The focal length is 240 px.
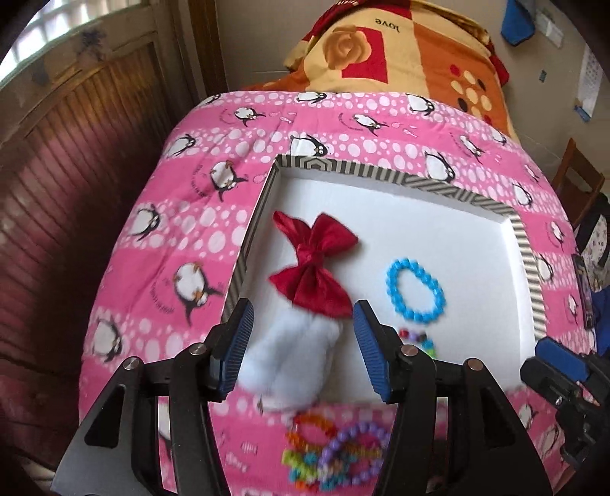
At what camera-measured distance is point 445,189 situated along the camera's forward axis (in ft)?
0.764

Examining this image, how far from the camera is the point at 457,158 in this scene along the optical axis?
0.286 m

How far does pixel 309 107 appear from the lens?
33.5 cm

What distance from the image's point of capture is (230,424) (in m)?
0.148

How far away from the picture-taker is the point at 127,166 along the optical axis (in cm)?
35.4

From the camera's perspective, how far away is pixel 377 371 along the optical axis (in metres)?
0.077

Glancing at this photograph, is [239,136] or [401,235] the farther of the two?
[239,136]

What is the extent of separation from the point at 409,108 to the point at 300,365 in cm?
39.9

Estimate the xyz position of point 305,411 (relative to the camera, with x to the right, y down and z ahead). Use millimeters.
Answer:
(3, 128, 155)

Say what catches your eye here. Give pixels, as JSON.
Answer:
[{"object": "white fluffy band", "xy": [293, 358]}, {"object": "blue bead bracelet", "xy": [416, 290]}, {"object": "orange blanket", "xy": [400, 50]}]

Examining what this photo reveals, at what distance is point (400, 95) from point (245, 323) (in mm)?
415

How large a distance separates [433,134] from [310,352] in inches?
14.21

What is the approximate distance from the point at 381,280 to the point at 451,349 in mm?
99

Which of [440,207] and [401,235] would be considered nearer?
[401,235]

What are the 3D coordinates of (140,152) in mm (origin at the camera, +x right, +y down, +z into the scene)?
(-343, -207, 383)

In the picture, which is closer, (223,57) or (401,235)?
(401,235)

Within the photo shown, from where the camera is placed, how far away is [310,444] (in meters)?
0.140

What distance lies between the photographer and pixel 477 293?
201 mm
